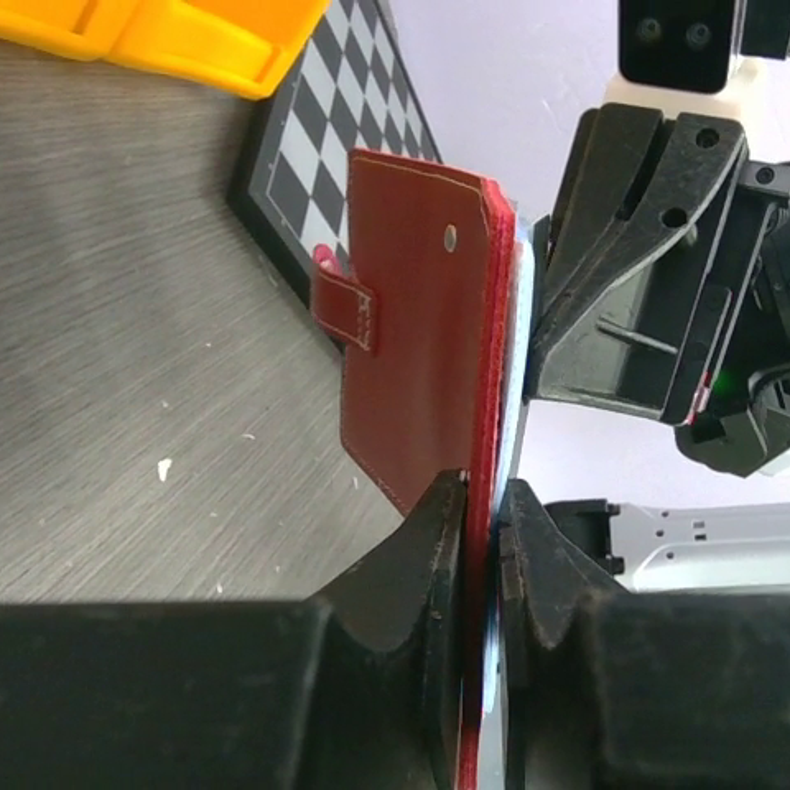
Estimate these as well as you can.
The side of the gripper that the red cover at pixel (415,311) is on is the left.
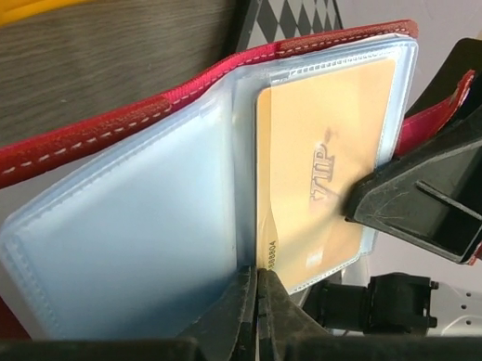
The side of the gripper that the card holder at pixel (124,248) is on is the left.
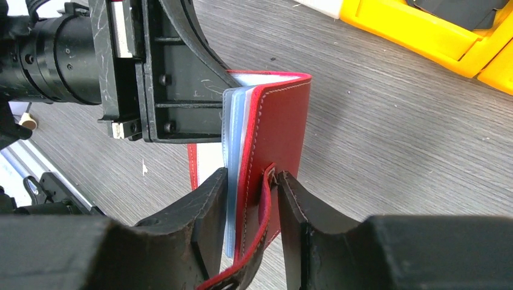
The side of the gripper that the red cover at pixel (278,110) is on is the right.
